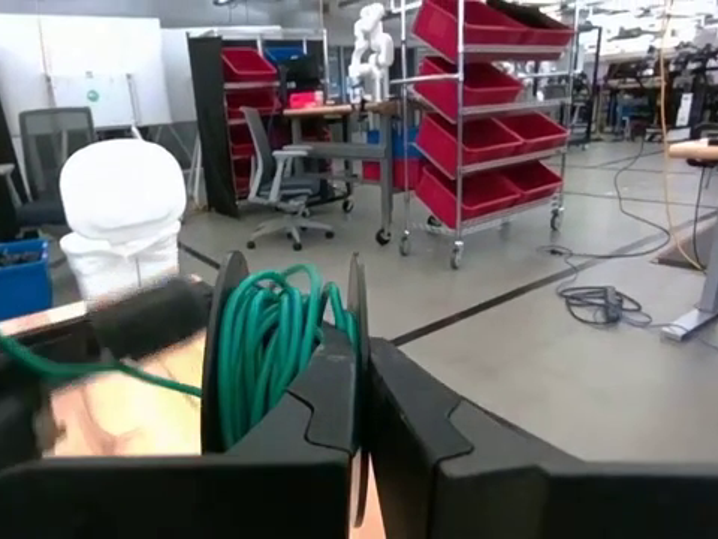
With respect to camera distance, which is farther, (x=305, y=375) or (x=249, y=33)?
(x=249, y=33)

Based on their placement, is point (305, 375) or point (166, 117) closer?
point (305, 375)

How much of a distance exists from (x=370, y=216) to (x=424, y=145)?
4.204 ft

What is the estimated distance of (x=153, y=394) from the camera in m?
0.461

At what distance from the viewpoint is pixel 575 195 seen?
4.598 meters

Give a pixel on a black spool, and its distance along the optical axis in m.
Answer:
[223,352], 0.106 m

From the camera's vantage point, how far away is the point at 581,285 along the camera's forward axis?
272.2 centimetres

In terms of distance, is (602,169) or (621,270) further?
(602,169)

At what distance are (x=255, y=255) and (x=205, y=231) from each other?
0.927m

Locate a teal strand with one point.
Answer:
(54, 369)

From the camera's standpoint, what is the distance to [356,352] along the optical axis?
0.095 metres

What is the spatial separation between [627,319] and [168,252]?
6.718ft

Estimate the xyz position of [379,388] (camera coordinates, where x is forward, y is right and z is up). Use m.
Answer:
(0.083, 0.003, -0.020)

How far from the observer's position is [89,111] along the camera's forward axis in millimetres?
3334

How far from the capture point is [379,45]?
124.68 inches

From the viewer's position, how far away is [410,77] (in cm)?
316.4

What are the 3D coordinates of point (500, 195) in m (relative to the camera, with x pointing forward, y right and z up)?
(3.224, 0.900, 0.477)

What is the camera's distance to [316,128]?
3954 mm

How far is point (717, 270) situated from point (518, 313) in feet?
2.777
